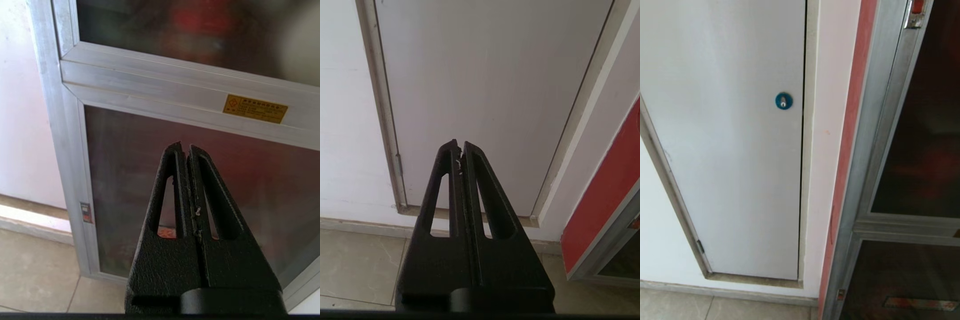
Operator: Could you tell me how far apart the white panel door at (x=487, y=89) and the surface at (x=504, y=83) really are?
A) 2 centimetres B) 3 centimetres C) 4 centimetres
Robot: C)
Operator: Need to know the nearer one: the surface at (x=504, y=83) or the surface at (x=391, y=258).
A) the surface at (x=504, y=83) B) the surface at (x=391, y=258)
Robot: A)
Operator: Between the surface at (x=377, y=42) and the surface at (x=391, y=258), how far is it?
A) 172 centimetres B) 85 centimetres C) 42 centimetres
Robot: B)
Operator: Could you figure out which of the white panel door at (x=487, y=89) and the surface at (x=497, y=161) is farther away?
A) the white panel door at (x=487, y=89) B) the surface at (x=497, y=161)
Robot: B)
